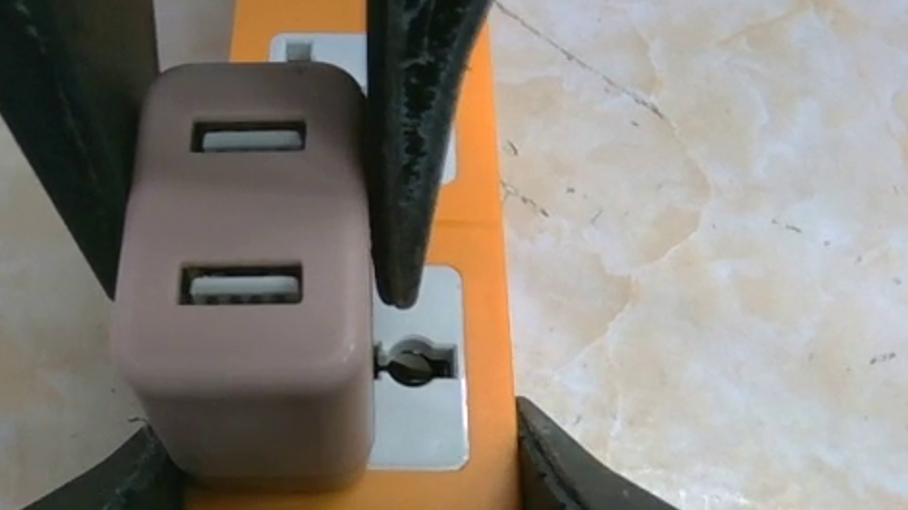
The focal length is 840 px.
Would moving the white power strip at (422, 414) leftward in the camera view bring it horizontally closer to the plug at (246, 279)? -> yes
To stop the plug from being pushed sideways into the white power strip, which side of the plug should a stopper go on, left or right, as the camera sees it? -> right
